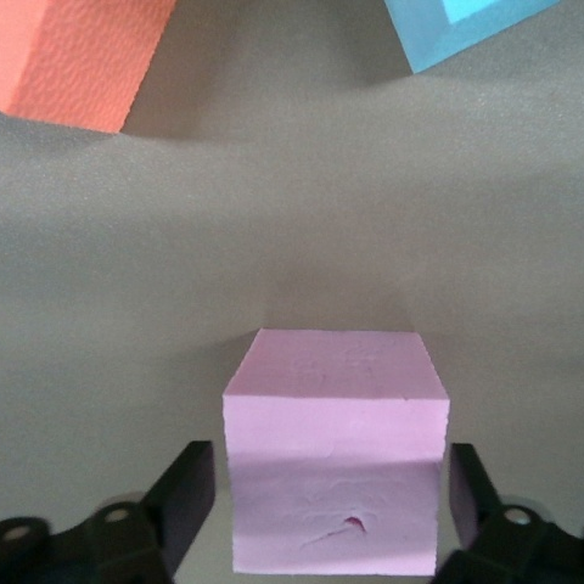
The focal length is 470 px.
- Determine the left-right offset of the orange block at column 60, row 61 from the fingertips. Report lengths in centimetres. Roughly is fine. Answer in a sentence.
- Measured sideways from the fingers, the position of the orange block at column 60, row 61 is 6 cm to the left.
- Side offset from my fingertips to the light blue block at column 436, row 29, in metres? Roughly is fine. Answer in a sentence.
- Taken left-right from the claw, the light blue block at column 436, row 29 is located 0.03 m to the right.
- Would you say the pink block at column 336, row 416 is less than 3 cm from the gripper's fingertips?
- no
